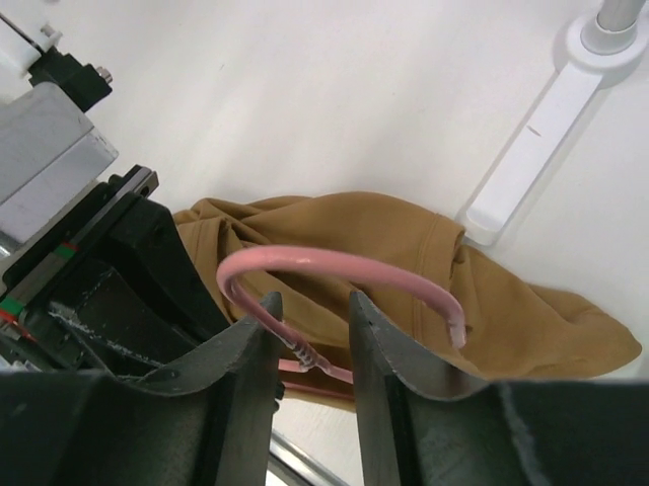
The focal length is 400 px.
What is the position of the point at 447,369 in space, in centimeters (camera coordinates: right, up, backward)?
(2.5, -2.5, -8.1)

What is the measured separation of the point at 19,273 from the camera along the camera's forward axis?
134mm

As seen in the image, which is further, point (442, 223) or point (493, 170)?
point (493, 170)

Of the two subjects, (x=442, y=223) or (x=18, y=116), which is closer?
(x=18, y=116)

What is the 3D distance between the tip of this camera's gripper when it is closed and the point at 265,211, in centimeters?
23.7

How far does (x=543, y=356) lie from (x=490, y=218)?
0.105m

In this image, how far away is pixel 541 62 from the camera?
1.087 ft

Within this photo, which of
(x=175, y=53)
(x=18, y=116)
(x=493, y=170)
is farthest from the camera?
(x=175, y=53)

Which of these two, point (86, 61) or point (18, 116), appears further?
point (86, 61)

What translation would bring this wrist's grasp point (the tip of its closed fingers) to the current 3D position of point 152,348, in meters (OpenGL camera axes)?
(-0.065, -0.021, -0.008)

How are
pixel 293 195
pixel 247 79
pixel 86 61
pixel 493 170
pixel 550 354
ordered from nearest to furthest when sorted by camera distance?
1. pixel 550 354
2. pixel 493 170
3. pixel 293 195
4. pixel 247 79
5. pixel 86 61

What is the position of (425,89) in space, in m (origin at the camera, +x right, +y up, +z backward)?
(0.090, 0.140, -0.354)

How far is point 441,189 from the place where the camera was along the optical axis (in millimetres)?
333

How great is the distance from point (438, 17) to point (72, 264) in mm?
370

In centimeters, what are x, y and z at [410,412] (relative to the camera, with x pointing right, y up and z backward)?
(1.1, -2.2, -5.2)

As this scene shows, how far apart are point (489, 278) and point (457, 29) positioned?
0.752 ft

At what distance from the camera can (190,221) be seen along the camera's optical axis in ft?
1.229

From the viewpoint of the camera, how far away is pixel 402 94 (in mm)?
359

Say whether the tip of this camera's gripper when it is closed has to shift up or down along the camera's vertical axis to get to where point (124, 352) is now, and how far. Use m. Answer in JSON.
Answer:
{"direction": "down", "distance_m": 0.019}

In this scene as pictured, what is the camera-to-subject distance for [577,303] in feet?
0.919

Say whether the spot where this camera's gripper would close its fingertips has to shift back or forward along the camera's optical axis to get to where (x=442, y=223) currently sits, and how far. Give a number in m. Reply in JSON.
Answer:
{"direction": "forward", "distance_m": 0.144}

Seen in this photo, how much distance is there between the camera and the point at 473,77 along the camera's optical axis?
0.344 m

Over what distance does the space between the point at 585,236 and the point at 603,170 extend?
54mm

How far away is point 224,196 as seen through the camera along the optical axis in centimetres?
38.8

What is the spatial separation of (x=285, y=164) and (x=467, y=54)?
191mm

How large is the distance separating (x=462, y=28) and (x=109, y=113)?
386mm

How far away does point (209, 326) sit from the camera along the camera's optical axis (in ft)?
0.597
